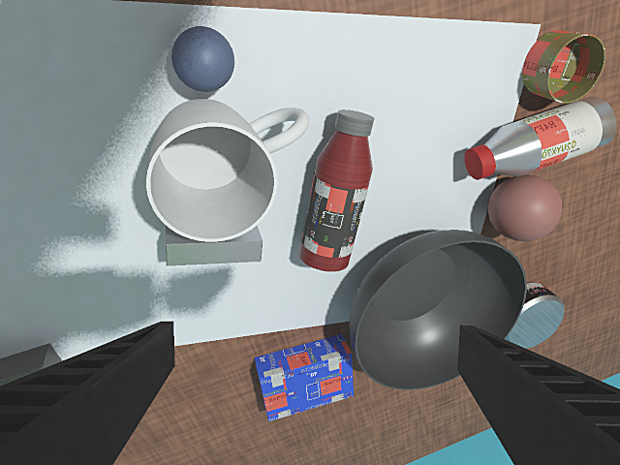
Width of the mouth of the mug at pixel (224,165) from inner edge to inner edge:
79mm
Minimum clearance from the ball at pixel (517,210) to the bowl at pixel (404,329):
11mm
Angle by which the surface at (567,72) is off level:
0°
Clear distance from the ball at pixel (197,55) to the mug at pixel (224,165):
7mm
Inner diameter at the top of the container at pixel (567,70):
54mm
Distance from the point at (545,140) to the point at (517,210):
67mm
